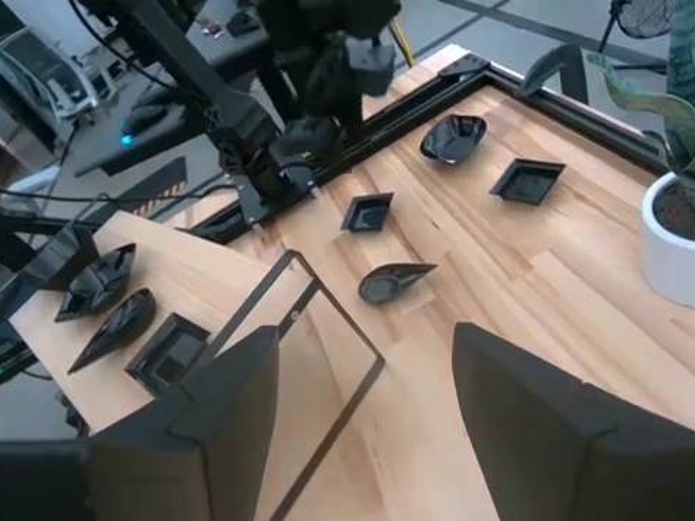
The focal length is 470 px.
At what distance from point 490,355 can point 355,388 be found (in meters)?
0.395

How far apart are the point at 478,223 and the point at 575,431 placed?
50.1cm

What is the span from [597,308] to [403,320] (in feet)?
0.592

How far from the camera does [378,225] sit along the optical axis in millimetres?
604

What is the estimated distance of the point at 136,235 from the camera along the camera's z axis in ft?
1.820

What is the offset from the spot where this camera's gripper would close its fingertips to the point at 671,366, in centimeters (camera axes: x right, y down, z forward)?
(24.1, 6.2, 25.7)

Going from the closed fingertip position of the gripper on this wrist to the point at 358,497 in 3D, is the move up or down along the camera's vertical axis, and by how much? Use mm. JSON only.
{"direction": "down", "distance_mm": 181}

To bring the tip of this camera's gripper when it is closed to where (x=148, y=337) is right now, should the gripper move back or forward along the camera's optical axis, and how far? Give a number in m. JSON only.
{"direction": "forward", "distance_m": 0.297}

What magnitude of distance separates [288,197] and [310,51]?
0.283 m

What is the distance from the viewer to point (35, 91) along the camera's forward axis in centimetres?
354.2

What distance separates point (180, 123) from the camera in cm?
103.6

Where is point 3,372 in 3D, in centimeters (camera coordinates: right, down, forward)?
(-57.7, 18.8, 75.2)

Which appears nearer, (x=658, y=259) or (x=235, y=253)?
(x=658, y=259)

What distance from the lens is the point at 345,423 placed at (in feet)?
1.466

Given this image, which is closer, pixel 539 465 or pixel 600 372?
pixel 539 465

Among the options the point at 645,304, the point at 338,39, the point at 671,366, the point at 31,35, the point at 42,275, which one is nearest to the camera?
the point at 671,366

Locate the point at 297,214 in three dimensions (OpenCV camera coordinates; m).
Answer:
(-0.077, -0.069, 0.712)

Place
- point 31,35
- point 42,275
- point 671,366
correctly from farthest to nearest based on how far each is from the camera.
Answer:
point 31,35 > point 42,275 > point 671,366

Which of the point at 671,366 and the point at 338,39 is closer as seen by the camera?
the point at 671,366

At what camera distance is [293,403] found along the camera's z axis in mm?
487

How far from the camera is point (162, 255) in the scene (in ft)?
1.642

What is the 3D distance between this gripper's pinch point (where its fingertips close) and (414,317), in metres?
0.394

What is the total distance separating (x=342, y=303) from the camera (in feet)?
1.813

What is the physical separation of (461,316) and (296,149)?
9.29 inches

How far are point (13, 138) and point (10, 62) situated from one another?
0.873 metres

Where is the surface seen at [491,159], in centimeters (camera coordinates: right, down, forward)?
(18.3, -12.8, 60.8)

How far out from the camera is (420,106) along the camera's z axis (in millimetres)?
738
